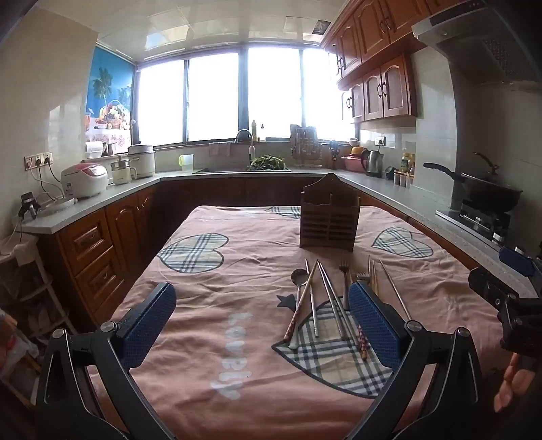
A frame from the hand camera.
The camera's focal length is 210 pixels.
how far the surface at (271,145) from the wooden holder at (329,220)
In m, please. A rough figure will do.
1.7

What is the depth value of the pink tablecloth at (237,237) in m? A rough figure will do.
0.6

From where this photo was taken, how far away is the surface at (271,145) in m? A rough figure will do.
2.0

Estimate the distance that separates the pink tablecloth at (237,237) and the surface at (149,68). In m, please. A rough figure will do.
2.7

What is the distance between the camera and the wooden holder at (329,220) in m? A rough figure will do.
0.5

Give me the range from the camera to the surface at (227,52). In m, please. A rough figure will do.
1.8

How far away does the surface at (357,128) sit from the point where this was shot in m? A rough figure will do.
2.1

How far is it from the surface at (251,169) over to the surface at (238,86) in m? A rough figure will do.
1.1

